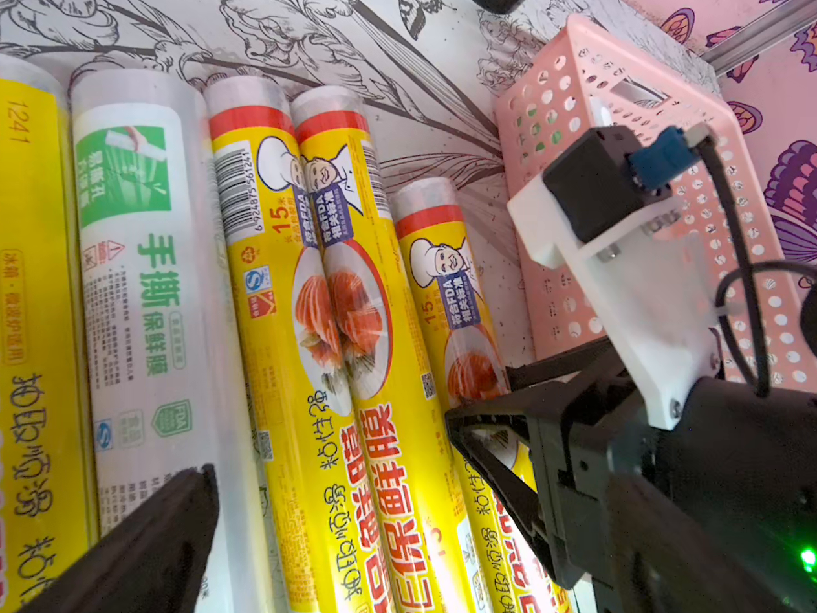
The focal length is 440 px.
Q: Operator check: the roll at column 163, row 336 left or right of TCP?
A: Left
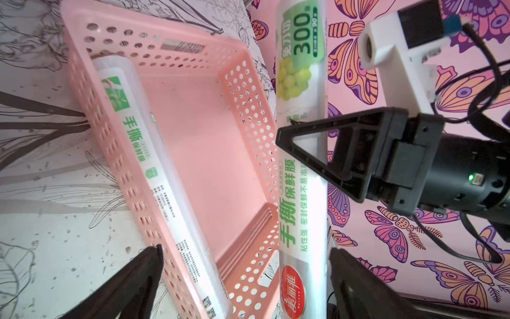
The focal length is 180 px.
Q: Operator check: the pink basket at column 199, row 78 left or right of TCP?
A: Left
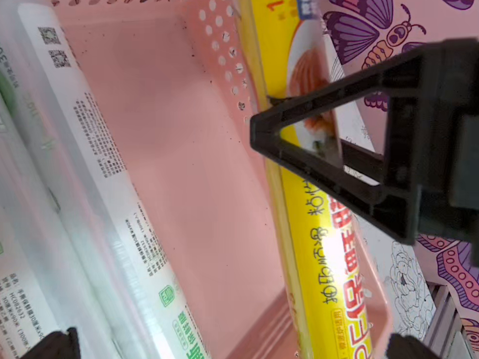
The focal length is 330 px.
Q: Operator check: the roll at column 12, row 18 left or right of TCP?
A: Left
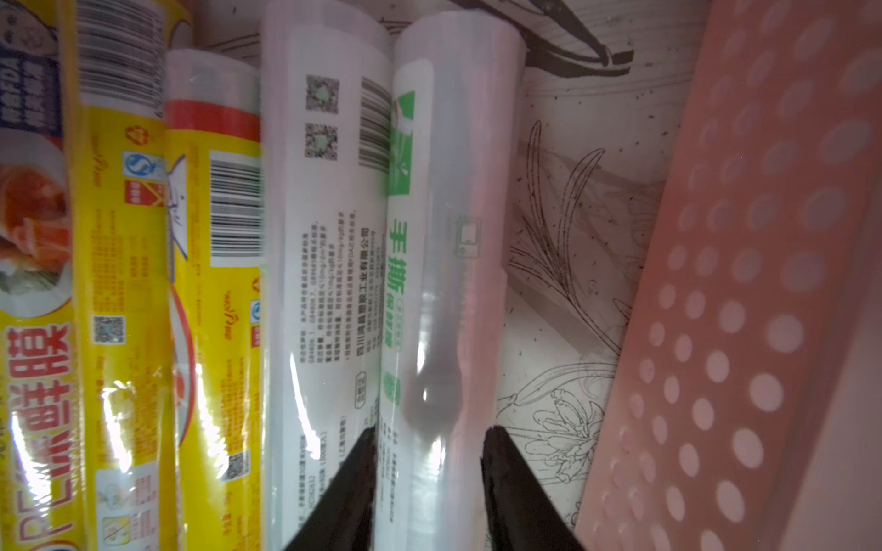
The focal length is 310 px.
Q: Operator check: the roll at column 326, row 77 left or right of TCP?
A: Left
